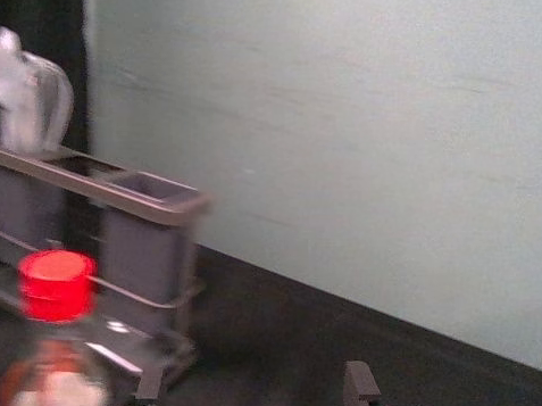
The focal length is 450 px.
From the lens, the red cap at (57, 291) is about 0.188 m away.
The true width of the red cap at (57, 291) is 0.029 m.
